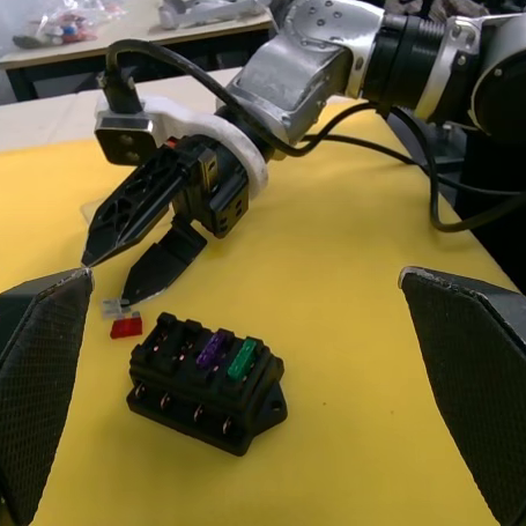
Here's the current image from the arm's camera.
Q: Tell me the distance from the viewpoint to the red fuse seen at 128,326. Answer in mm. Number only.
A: 263
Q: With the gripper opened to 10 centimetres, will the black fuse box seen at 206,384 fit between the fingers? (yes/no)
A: Yes
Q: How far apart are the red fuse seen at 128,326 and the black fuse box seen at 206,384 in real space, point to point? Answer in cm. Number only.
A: 8.2
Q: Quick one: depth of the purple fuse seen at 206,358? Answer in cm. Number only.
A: 19.9
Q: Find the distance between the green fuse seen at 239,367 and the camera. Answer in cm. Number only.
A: 19.4
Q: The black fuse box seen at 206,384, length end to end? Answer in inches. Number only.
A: 3.0
